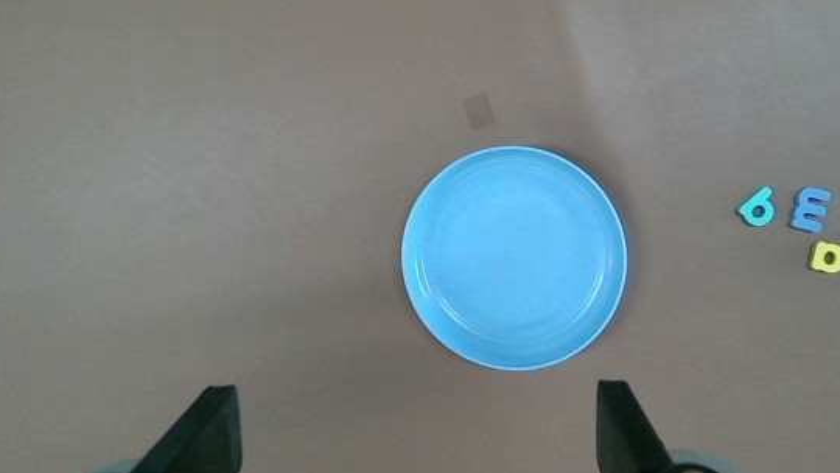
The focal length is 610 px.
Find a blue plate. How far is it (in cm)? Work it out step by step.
Pixel: (514, 249)
Opposite edges: (402, 258), (626, 258)
Size in the image = 626 - 402 = 224 px
Physical size ≈ 19.7 cm
Depth = focal length * physical size / size in the image = 610 * 19.7 / 224 = 53.6 cm
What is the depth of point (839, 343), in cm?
51.4
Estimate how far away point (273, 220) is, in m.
0.586
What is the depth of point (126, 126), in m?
0.607
